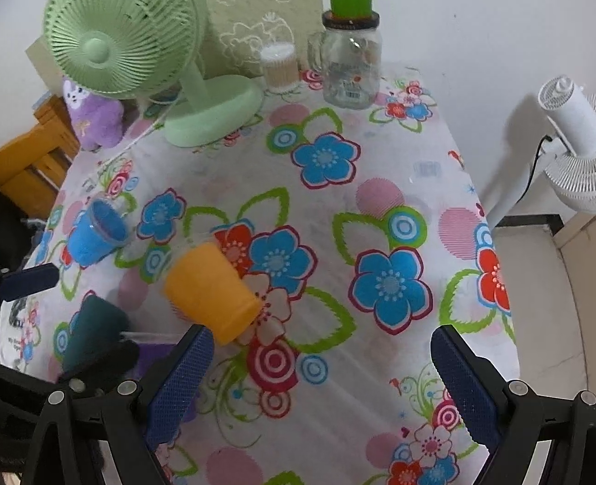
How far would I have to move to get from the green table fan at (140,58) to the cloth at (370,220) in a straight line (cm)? 30.4 centimetres
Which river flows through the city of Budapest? The Danube
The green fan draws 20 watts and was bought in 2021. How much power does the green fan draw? The green fan draws 20 watts.
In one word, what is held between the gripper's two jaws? Nothing
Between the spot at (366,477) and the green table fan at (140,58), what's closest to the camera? the spot at (366,477)
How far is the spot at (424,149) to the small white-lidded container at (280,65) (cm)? 24.2 centimetres
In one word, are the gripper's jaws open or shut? Open
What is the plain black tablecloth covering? It's white with a floral pattern; it covers the table.
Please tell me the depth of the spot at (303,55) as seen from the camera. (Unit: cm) 42.0 centimetres
